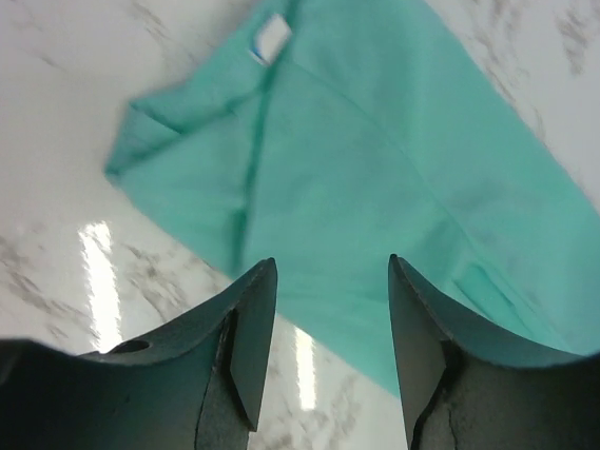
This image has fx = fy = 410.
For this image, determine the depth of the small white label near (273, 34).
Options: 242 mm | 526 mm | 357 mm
242 mm

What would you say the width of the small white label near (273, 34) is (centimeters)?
1.7 cm

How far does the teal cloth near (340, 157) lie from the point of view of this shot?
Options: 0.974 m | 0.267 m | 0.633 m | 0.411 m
0.267 m

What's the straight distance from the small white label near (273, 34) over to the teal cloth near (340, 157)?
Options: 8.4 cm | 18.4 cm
8.4 cm

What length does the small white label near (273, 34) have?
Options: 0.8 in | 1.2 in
1.2 in

